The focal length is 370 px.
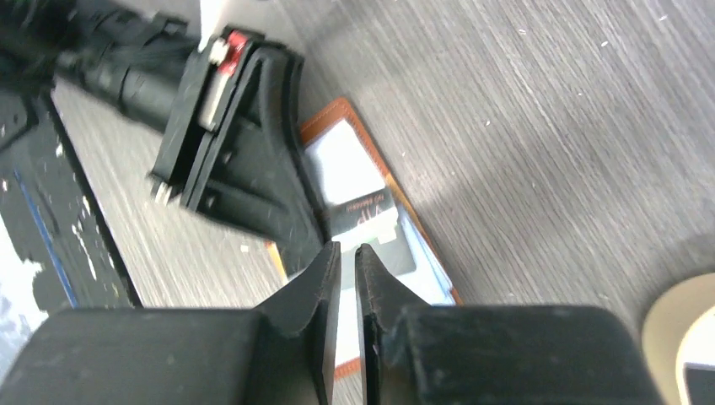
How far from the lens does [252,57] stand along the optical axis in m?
0.176

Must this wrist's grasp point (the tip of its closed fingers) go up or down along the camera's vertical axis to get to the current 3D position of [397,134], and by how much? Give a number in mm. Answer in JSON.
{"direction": "up", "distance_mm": 64}

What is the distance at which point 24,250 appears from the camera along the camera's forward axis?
341 millimetres

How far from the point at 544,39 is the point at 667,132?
0.267 ft

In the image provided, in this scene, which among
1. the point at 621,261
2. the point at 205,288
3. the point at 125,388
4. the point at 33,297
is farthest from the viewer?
the point at 33,297

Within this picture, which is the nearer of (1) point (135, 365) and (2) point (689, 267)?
(1) point (135, 365)

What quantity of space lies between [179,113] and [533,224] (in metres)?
0.202

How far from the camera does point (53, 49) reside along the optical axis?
17.7cm

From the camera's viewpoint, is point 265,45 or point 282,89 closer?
point 265,45

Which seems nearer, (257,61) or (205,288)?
(257,61)

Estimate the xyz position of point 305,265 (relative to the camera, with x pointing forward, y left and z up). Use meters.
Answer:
(0.232, 0.030, -0.037)

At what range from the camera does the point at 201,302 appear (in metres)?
0.287

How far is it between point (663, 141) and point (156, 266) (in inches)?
13.92

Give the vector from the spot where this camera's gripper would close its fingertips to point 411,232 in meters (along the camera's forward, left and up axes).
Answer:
(0.083, -0.040, 0.002)

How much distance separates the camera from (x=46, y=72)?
8.50 inches

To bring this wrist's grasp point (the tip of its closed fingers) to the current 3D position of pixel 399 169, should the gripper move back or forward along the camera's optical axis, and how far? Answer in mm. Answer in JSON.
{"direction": "forward", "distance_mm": 84}

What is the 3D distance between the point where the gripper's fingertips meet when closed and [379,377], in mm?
95

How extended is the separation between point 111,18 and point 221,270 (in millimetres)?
175

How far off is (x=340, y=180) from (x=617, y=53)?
17.2 cm

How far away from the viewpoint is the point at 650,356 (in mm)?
181

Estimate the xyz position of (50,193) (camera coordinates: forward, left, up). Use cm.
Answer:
(33.0, 27.7, 1.2)

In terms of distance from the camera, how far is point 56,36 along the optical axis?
0.174 metres

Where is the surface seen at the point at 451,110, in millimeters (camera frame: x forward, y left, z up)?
(222, -60, 59)

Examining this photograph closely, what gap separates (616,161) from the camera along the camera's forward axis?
0.197 meters

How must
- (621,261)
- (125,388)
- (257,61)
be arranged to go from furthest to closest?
(621,261), (257,61), (125,388)

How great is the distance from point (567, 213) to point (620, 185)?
3.0 centimetres

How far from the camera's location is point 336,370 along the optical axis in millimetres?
248
